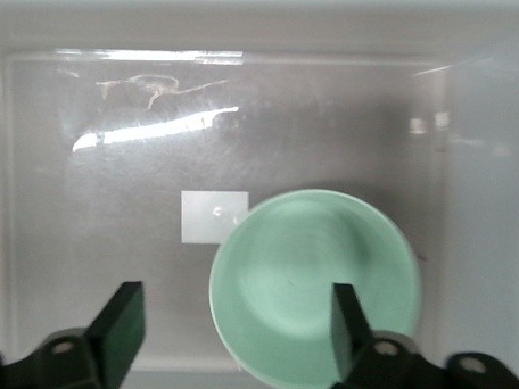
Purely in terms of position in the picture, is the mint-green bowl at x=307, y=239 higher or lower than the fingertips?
higher
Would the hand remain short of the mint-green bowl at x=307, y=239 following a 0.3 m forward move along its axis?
no
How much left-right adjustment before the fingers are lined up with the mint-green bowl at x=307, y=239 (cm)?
4.0 to the right
